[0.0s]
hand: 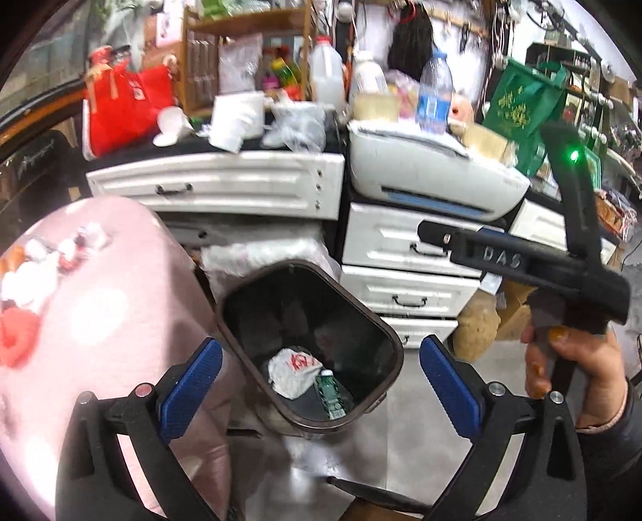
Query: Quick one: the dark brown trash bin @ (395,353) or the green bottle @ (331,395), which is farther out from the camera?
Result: The green bottle, it's more distant.
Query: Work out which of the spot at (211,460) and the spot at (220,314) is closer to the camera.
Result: It looks like the spot at (211,460) is nearer.
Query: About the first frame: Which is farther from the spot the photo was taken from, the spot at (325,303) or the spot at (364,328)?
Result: The spot at (325,303) is further.
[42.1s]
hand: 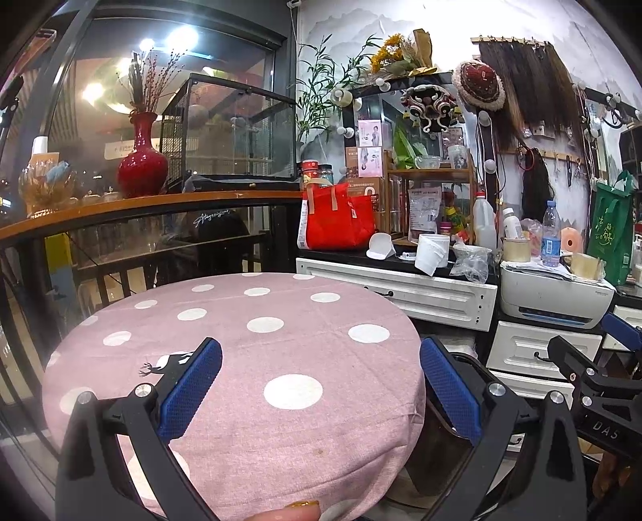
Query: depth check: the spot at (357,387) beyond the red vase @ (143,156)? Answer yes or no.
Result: no
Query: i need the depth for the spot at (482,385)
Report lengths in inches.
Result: Around 2.7 inches.
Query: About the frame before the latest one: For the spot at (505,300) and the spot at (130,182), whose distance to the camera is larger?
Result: I think the spot at (505,300).
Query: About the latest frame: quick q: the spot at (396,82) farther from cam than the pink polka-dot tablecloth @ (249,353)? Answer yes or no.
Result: yes
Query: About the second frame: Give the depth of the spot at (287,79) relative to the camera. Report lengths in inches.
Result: It's 50.6 inches away.
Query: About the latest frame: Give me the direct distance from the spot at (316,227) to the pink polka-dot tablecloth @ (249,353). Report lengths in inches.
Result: It comes to 28.0 inches.
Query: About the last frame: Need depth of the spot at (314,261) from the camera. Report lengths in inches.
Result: I'd say 38.9 inches.
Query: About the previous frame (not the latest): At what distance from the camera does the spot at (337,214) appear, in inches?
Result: Depth: 21.0 inches.
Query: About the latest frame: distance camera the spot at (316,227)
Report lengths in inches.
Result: The depth is 39.2 inches.
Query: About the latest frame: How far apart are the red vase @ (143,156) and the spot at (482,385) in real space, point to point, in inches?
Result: That's roughly 43.4 inches.
